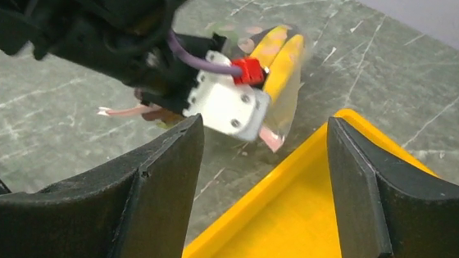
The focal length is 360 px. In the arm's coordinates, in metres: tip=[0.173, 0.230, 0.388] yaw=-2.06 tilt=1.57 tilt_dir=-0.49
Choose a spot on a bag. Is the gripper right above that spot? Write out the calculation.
Bag: pixel (282, 61)
Going straight down, the gripper lands: below the image
Offset right in the image ≈ 0.013 m
Offset up in the image ≈ 0.255 m
Image right, in the arm's axes = (cos(yaw), sin(yaw)) = (cos(-2.06), sin(-2.06)) = (-0.470, -0.883)
Image up, in the arm's axes = (-sin(yaw), cos(yaw)) = (0.883, -0.470)
Move = offset right * image right + offset up * image up = 0.013 * (-0.470, -0.883) + 0.255 * (0.883, -0.470) = (0.219, -0.131) m
Target = tip + move = (0.173, 0.230) + (0.219, -0.131) = (0.392, 0.099) m
Length of the move = sqrt(0.219^2 + (-0.131)^2) = 0.255 m
Lined up (within 0.02 m)? 0.255 >= 0.02, so no
